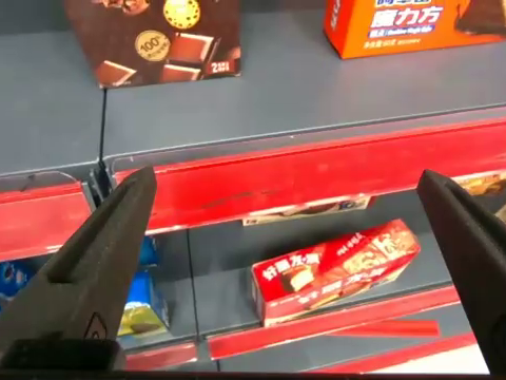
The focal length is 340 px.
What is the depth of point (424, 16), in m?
0.223
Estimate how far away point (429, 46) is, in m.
0.245
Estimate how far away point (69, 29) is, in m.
0.257
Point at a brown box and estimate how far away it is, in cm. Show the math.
Position in the image: (155, 41)
Edge pixels: (80, 43), (238, 43)
Apparent span = 238 − 80 = 158 px
Physical span ≈ 9.0 cm
Distance from the camera = focal length × physical span / apparent span = 340 × 9.0 / 158 = 19.4 cm
